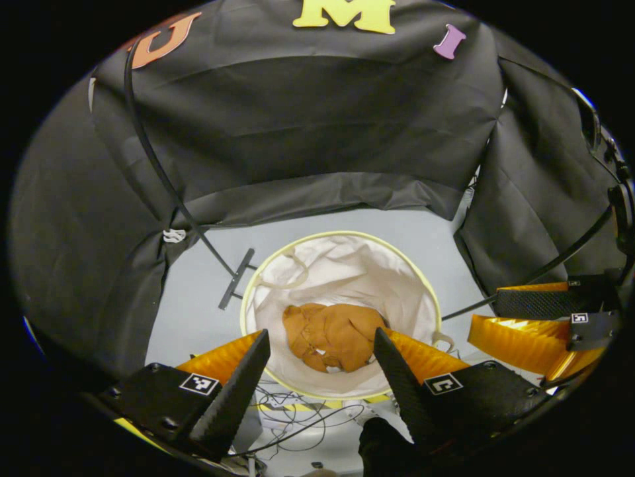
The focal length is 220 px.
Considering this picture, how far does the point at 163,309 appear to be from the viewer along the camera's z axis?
2.680 ft

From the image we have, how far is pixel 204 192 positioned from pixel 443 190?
3.866 ft

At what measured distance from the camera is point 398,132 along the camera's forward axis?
69.1 cm

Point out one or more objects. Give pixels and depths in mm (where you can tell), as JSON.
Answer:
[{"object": "round white hamper", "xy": [274, 265]}, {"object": "grey floor", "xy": [194, 311], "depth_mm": 819}, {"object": "brown garment", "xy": [333, 336]}]

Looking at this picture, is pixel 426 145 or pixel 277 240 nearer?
pixel 426 145

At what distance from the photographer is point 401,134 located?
698 millimetres

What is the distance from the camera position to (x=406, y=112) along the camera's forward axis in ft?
1.987

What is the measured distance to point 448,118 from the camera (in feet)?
1.942

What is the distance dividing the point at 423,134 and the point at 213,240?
1.156m

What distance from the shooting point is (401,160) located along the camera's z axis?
2.688ft

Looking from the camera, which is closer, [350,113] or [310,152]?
[350,113]

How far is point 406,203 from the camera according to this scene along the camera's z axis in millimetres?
1008

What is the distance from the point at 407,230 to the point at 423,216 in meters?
0.156

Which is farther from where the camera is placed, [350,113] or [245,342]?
[350,113]

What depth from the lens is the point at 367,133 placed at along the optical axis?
0.700 meters

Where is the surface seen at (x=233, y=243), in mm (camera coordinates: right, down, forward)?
(-432, 27, 1035)

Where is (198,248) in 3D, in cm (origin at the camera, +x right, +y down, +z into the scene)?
(-63.4, 5.8, 101.2)

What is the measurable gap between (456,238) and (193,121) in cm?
131.7
